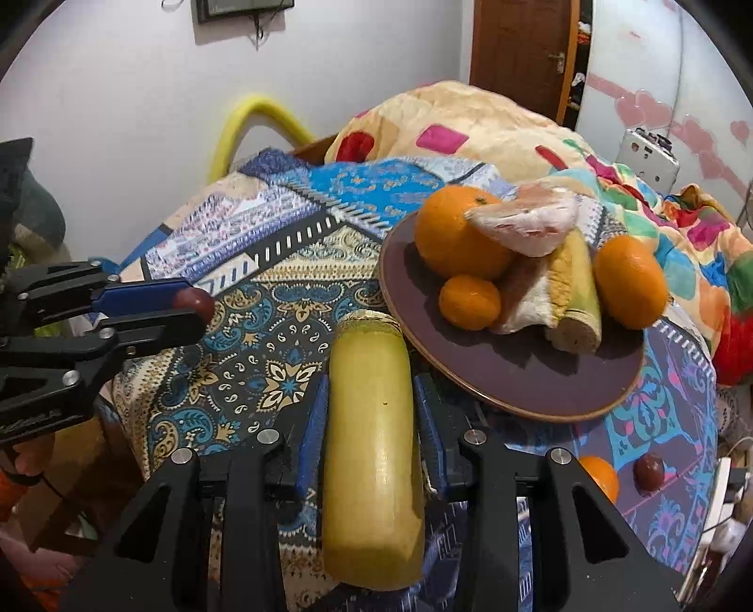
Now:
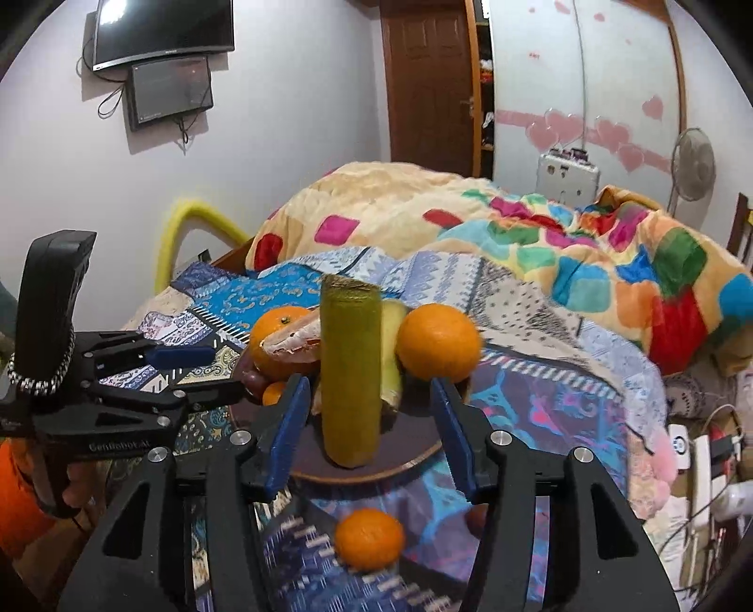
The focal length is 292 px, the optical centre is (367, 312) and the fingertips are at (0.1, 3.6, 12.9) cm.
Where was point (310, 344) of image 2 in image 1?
[547, 231]
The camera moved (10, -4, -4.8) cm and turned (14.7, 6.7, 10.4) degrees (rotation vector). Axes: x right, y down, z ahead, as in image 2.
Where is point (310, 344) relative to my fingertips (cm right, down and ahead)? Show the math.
Same point in image 1: (547, 231)
Lens distortion: too large to triangulate
Estimated depth ≈ 17.5 cm
Right of the camera = (x - centre x) × depth / focal length = (310 - 367) × 17.5 / 292 = -3.4 cm
Down from the camera = (y - centre y) × depth / focal length = (344 - 312) × 17.5 / 292 = 1.9 cm
Offset = (right, down, depth) - fingertips = (-3.4, 1.9, 17.5) - (0.1, 3.6, 12.9) = (-3.5, -1.7, 4.6) cm
Between the fingers? no
